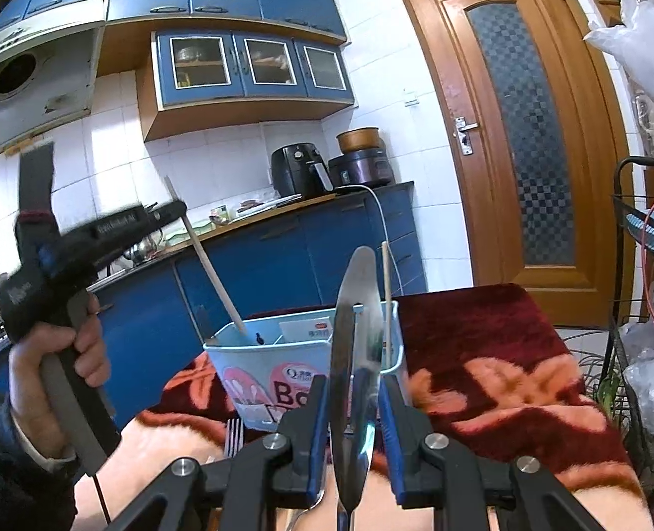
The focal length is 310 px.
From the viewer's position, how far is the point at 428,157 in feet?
4.731

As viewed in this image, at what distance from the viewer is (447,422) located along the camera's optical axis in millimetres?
246

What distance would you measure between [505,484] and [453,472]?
0.017 meters

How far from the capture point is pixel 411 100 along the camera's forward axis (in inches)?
54.19

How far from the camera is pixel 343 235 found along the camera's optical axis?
1228mm

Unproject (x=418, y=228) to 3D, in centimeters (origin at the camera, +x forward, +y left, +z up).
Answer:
(161.9, -49.4, 21.2)

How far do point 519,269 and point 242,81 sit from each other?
1.497 m

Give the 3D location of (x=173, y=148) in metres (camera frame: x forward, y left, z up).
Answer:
(1.210, 0.706, 0.559)

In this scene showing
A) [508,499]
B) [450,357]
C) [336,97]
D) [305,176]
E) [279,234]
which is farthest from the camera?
[336,97]

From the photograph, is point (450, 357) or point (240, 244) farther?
point (240, 244)

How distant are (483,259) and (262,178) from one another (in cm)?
117.8

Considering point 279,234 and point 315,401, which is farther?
point 279,234

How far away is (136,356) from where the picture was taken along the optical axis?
2.218ft

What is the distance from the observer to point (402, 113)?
56.79 inches

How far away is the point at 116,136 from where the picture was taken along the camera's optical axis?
101.7cm

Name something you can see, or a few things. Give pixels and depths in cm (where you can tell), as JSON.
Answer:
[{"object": "metal spoon", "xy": [356, 320]}, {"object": "fork", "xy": [234, 434], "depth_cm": 26.8}, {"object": "box", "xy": [262, 370], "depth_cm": 25.6}, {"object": "chopstick", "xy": [212, 270]}]

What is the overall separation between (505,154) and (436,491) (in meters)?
1.395

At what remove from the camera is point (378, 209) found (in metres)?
1.381
